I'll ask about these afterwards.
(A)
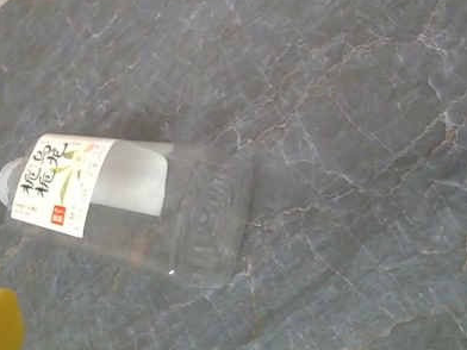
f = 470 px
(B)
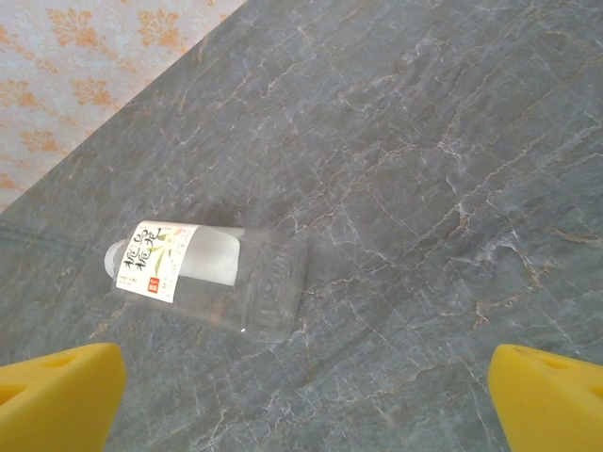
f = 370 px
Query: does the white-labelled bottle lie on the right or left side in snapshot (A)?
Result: left
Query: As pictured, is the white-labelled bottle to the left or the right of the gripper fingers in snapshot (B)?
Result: left
